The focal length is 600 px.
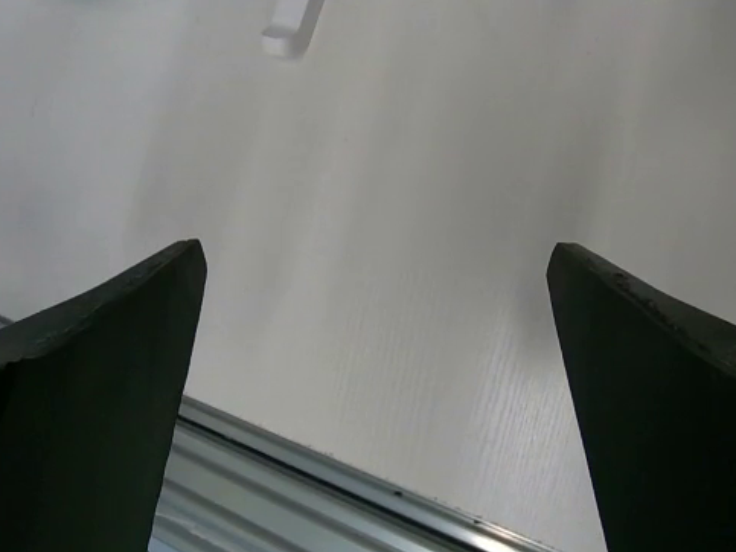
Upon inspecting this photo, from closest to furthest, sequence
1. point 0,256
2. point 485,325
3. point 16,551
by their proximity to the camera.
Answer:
point 16,551 < point 485,325 < point 0,256

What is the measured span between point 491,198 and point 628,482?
14.02 inches

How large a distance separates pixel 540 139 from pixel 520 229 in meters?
0.07

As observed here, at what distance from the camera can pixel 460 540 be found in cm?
43.6

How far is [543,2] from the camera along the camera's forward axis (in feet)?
1.52

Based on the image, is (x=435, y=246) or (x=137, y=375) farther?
(x=435, y=246)

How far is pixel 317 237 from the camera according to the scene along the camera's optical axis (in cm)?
50.9

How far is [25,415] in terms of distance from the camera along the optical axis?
0.08 metres

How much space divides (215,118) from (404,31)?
20.0cm

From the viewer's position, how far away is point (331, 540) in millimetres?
466

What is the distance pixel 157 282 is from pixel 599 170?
37.5 centimetres

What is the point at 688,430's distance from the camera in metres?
0.09

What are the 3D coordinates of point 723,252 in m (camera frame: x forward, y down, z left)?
(0.380, -0.015, -0.227)

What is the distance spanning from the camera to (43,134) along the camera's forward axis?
680 millimetres

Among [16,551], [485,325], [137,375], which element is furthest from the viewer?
[485,325]

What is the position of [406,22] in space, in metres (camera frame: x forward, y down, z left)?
(0.511, -0.220, -0.034)

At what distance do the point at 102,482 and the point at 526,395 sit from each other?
1.159ft

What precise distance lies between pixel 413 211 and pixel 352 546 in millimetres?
258

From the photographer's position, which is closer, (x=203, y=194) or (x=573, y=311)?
(x=573, y=311)

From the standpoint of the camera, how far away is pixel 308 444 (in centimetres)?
48.4

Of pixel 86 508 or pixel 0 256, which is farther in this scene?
pixel 0 256

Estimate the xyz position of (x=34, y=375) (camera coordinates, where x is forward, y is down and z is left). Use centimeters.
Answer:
(7.9, 1.3, 4.3)

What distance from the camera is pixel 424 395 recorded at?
1.468 feet
